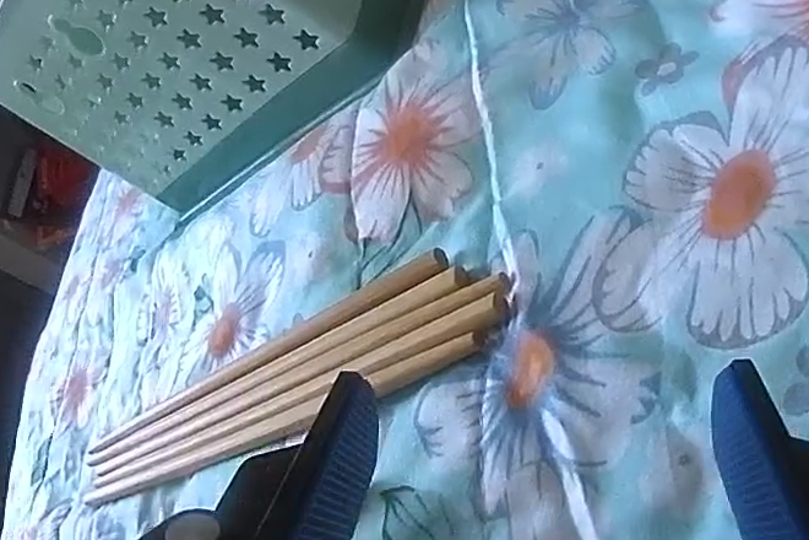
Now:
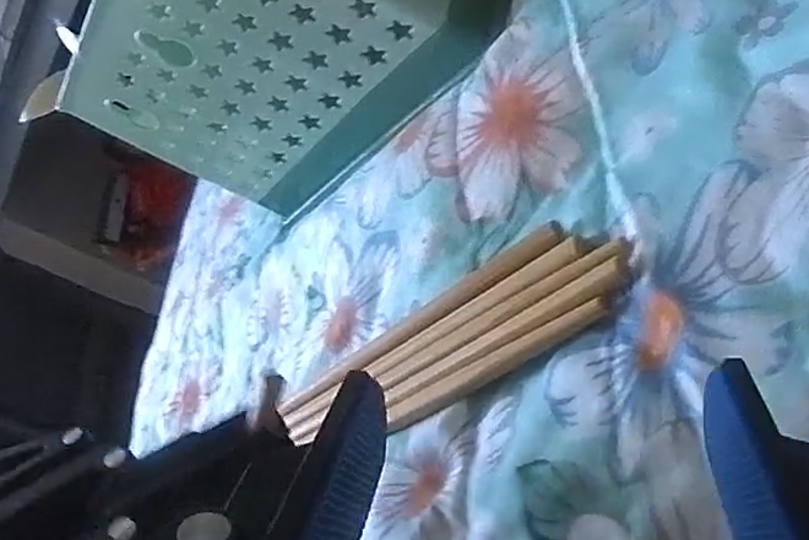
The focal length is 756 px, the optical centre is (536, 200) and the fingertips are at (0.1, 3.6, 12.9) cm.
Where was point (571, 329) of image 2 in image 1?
[445, 360]
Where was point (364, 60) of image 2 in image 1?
[269, 66]
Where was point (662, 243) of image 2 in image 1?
[539, 283]
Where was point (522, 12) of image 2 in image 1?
[428, 33]
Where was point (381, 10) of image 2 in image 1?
[290, 18]
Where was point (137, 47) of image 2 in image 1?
[49, 31]
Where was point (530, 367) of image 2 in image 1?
[401, 394]
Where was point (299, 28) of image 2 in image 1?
[208, 28]
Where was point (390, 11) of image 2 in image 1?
[298, 20]
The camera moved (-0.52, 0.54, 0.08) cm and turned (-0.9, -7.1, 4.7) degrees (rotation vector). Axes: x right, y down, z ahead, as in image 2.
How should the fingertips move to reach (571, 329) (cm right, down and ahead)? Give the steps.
Match in image 1: (445, 360)
Lens distortion: too large to triangulate
Estimated depth ≈ 18.1 cm
Right of the camera = (x - centre x) × depth / focal length = (571 - 536) × 18.1 / 756 = 0.8 cm
Down from the camera = (y - centre y) × depth / focal length = (329 - 200) × 18.1 / 756 = 3.1 cm
Offset = (right, down, depth) - fingertips = (0.8, 3.1, 18.1) - (0.1, 3.6, 12.9) = (0.7, -0.5, 5.2) cm
If I closed now, would that point be between the fingertips? no
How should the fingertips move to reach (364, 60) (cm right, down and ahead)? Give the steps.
Match in image 1: (269, 66)
Lens distortion: too large to triangulate
Estimated depth ≈ 28.3 cm
Right of the camera ≈ -6.6 cm
Down from the camera ≈ -5.4 cm
Offset = (right, down, depth) - fingertips = (-6.6, -5.4, 28.3) - (0.1, 3.6, 12.9) = (-6.7, -9.0, 15.4) cm
If I closed now, would that point be between the fingertips? no
